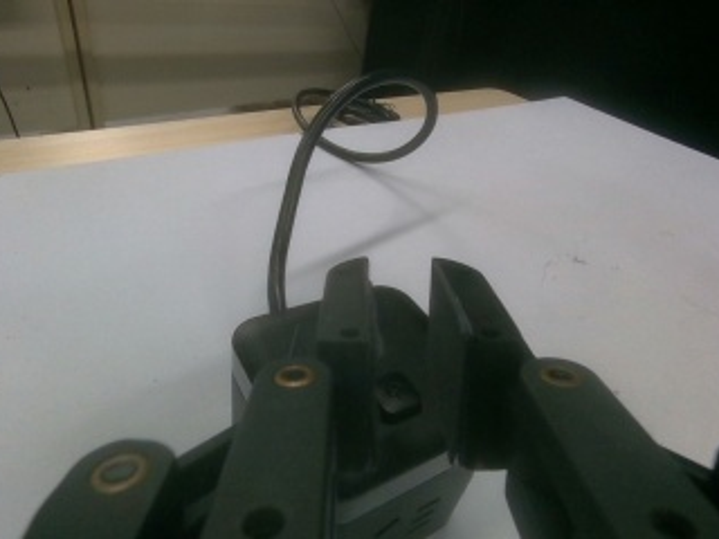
Operator: Quick sanity check: the spot at 589,288 more than 40 cm out from the camera?
Robot: No.
Operator: Along the viewing direction, how far away is the spot at 681,286, in cm?
Robot: 30.0
Operator: Need to know if the spot at 475,57 is further from the camera than the spot at 239,205.
Robot: Yes.
Operator: Could you work out the distance between the spot at 5,207 and the spot at 549,66, in cm?
Robot: 90.2
Operator: What depth does the camera see the spot at 549,66 at, in cm?
Robot: 89.6
Operator: Depth estimate for the spot at 216,416, please. [cm]
Robot: 17.9
Operator: Determine the distance from the spot at 681,286 to the spot at 239,205. [cm]
Robot: 27.5
Operator: Report the depth value at the spot at 5,207. [cm]
Robot: 25.5
